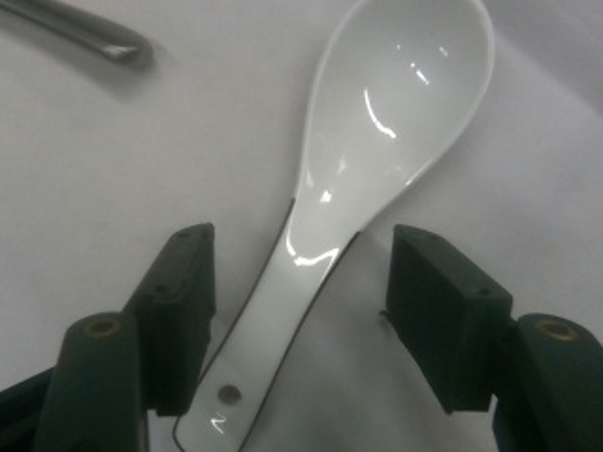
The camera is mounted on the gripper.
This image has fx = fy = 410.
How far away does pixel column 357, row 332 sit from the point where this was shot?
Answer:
11.3 centimetres
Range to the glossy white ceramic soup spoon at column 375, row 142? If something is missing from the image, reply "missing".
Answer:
11.3 centimetres
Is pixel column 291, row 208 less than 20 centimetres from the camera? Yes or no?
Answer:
yes
